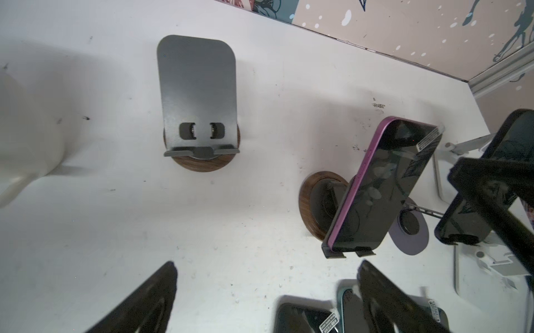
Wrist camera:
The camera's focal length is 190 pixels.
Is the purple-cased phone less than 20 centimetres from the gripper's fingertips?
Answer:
yes
